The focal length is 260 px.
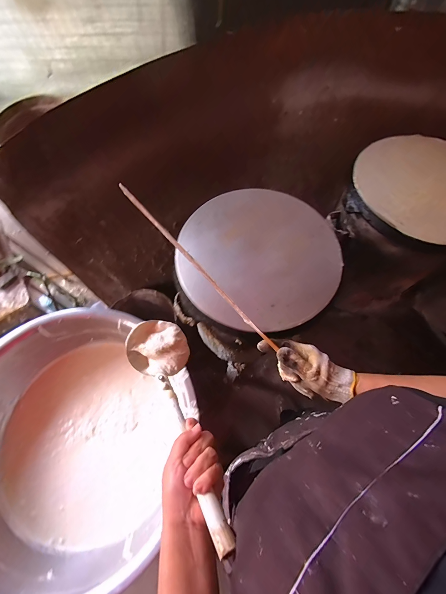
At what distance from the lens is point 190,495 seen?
0.992 feet

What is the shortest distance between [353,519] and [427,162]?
945 millimetres

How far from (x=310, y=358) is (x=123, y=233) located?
30.60 inches

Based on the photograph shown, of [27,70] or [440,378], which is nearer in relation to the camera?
[440,378]

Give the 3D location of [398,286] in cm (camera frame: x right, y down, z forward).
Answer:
(59.8, -3.7, 88.8)

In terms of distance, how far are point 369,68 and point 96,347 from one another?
1.317 meters

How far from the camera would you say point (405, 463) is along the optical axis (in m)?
0.222

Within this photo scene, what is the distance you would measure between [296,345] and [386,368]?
41.50 inches

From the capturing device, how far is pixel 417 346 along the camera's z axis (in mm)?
1359

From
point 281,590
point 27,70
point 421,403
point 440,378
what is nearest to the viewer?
point 281,590

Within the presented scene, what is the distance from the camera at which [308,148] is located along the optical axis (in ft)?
3.581

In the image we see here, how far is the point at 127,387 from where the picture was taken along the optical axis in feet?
2.313

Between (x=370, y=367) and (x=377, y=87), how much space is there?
116.8 cm

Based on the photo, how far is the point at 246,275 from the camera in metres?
0.581

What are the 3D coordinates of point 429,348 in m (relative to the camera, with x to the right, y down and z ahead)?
(1.049, 0.263, 1.320)

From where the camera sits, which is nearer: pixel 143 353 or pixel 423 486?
pixel 423 486

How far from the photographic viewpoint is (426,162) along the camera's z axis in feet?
2.509

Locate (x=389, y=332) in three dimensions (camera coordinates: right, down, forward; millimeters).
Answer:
(907, 192, 1420)

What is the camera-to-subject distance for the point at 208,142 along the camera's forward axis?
40.29 inches

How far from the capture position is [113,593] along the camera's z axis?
1.466ft

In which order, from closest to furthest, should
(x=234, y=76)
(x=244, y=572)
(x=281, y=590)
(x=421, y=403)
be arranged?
(x=281, y=590), (x=244, y=572), (x=421, y=403), (x=234, y=76)

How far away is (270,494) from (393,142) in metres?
0.943

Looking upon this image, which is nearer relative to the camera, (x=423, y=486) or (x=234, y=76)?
(x=423, y=486)
